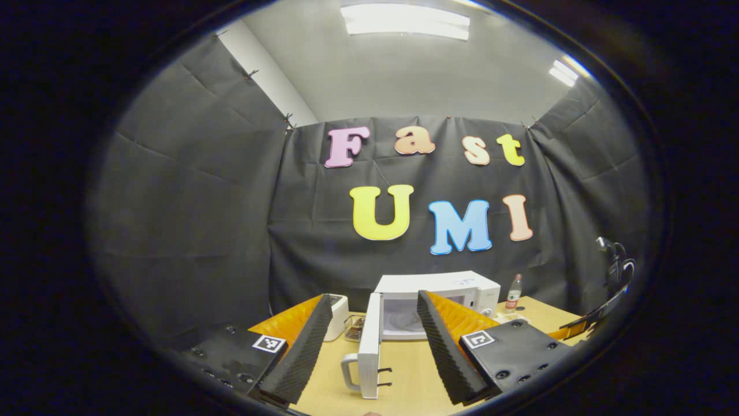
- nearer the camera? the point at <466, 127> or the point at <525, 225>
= point at <525, 225>
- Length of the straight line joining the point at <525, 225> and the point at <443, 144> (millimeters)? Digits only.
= 802
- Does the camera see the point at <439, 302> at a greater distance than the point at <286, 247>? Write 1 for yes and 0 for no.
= 0
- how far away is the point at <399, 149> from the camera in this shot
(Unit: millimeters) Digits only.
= 1100
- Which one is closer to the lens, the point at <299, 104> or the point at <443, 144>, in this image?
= point at <443, 144>
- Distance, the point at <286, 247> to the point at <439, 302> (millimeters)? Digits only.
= 1002
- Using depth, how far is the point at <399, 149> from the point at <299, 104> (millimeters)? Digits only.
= 2024
